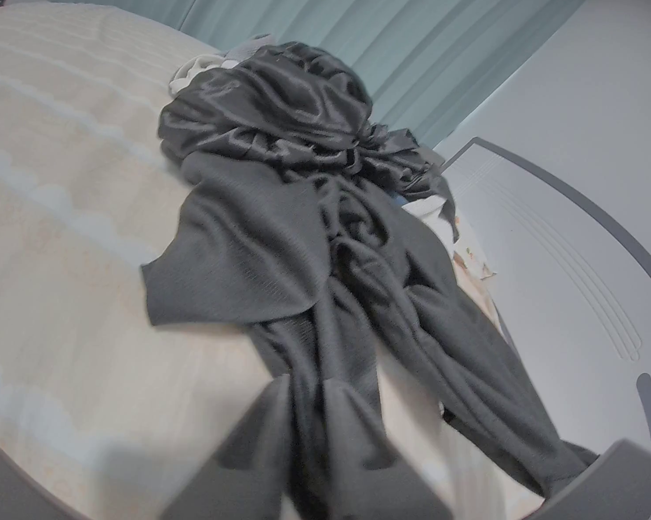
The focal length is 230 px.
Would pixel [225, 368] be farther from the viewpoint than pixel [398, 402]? no
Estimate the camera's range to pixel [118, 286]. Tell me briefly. Maybe 7.3 centimetres.
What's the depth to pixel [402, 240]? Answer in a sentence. Its depth is about 15.7 centimetres.
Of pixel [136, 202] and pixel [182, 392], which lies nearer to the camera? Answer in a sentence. The nearer one is pixel [182, 392].
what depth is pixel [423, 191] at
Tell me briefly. About 27.1 centimetres.
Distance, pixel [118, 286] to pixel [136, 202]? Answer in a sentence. I'd say 5.5 centimetres.
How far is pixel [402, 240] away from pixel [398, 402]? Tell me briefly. Best guess: 11.1 centimetres.
